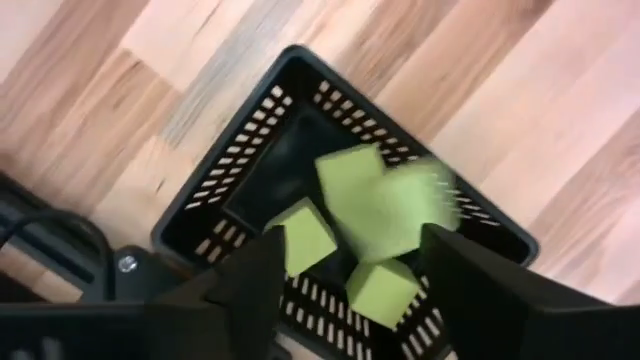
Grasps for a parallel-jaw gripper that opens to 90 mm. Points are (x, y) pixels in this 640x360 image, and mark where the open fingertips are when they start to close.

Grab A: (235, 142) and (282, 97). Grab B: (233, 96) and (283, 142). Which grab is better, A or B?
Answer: B

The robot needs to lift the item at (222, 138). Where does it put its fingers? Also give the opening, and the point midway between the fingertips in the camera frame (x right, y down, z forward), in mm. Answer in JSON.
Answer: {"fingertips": [[312, 238], [422, 114]], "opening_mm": 90, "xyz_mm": [23, -3, 177]}

